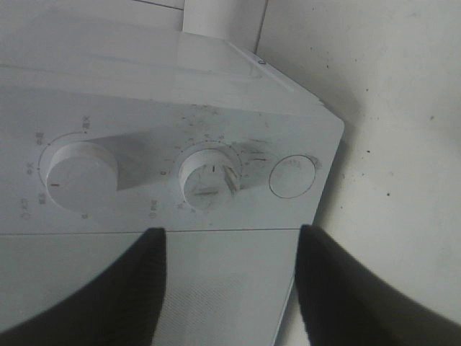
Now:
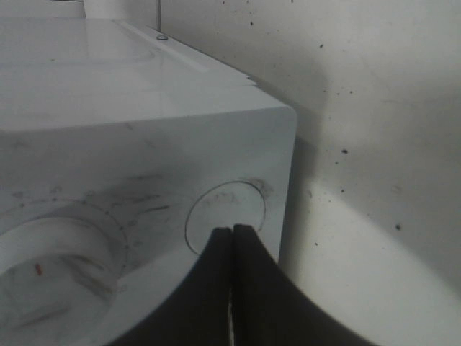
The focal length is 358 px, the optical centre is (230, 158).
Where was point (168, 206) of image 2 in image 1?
[266, 159]
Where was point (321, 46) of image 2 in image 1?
[367, 89]
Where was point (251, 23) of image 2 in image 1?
[327, 66]
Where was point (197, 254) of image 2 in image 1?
[272, 191]
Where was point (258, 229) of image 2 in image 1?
[308, 188]
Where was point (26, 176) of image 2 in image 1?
[212, 128]
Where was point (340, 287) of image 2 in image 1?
[350, 231]
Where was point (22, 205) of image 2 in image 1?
[206, 140]
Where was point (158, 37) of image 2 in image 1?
[259, 62]
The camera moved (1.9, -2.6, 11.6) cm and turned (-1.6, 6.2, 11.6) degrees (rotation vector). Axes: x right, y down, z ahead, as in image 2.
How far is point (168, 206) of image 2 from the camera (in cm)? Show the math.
In image 1: (266, 159)
Lens distortion: small
Corrected for the turn = (266, 159) rotated by (1.6, -6.2, -11.6) degrees = (226, 146)
Parallax in y = 146 - 206 = -60 px
Pixels from centre = 146 - 158 = -12 px
Depth = (focal length * move down - pixels from centre * move ahead) / parallax = (358 * (-2.6) - (-12) * 11.6) / (-60) = (-930.8 - (-139.2)) / (-60) = -791.6 / (-60) = 13.2 cm
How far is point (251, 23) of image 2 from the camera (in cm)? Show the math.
In image 1: (327, 66)
Lens distortion: small
Corrected for the turn = (327, 66) rotated by (1.6, -6.2, -11.6) degrees = (266, 44)
Parallax in y = 44 - 23 = 21 px
Pixels from centre = 44 - 158 = -114 px
Depth = (focal length * move down - pixels from centre * move ahead) / parallax = (358 * (-2.6) - (-114) * 11.6) / 21 = (-930.8 - (-1322.4)) / 21 = 391.6 / 21 = 18.6 cm
